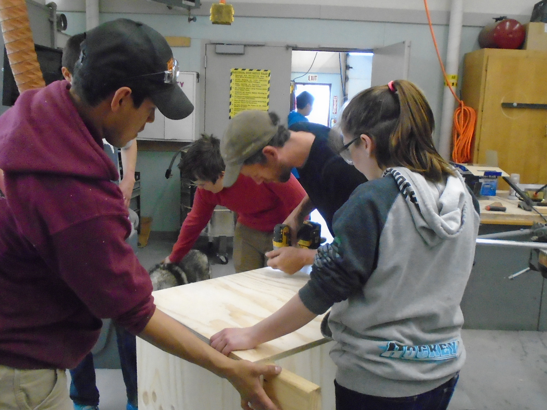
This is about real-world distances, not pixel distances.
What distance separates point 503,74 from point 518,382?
283 centimetres

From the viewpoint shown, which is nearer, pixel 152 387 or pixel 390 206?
pixel 390 206

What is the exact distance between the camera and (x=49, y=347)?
0.93m

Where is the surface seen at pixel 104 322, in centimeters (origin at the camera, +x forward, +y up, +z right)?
(216, -53, -75)

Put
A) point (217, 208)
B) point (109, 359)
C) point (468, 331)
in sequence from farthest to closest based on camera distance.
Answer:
point (217, 208)
point (468, 331)
point (109, 359)

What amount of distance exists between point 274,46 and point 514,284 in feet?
10.2

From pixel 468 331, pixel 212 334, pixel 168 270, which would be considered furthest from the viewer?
pixel 468 331

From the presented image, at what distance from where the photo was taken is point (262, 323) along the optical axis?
104cm

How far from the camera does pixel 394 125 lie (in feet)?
3.14

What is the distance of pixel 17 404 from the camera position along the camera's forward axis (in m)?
0.96

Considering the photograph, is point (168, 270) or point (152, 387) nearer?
point (152, 387)

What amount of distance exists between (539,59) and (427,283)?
4.16 meters

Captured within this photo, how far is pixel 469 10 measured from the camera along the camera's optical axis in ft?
15.4

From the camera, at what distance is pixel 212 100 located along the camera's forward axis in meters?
4.84

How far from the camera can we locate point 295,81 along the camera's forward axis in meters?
8.83

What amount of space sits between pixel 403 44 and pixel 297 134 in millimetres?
2807

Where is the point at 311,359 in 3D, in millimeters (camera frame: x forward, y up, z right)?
(1137, -364, 90)

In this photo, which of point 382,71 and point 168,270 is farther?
point 382,71

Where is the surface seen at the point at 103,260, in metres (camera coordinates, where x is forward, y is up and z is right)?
(0.79, -0.09, -0.28)

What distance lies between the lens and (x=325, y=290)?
0.89 m

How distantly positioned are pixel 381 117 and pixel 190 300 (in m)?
0.73

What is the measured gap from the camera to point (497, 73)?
4.24 meters

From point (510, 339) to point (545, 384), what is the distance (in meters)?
0.47
